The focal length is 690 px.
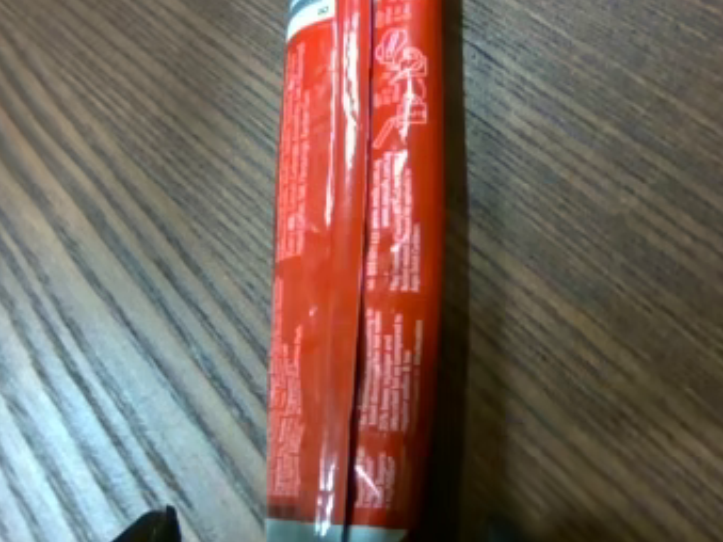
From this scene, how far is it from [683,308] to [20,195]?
13.6 cm

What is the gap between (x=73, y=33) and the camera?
160 millimetres

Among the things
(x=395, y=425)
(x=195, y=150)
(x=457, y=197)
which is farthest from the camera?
(x=195, y=150)

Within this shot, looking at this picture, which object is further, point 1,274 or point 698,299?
point 1,274

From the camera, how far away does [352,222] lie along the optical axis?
104mm

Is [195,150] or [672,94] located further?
[195,150]

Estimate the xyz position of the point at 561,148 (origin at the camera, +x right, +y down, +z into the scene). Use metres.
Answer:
(0.032, -0.020, 0.115)

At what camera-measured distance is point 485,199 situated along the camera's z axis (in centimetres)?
11.7

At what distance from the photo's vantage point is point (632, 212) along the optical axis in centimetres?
10.8

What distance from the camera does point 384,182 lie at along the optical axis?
0.348 ft

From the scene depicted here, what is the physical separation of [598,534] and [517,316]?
0.034 meters

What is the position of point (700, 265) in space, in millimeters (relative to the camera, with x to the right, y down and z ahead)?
(49, -1, 103)

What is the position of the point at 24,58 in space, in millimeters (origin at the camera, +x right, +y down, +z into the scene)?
(-81, -51, 164)

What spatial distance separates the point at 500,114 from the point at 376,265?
3.8 centimetres

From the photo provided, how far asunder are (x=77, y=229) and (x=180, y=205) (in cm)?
2.6

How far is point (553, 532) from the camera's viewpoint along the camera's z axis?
0.100 meters

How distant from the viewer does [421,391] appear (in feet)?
0.323

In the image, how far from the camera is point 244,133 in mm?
137

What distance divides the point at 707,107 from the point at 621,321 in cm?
3.6

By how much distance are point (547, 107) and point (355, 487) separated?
6.9cm

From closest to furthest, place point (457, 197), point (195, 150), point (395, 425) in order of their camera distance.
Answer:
point (395, 425), point (457, 197), point (195, 150)

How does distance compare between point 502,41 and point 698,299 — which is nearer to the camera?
point 698,299

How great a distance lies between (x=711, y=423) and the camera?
0.098 metres
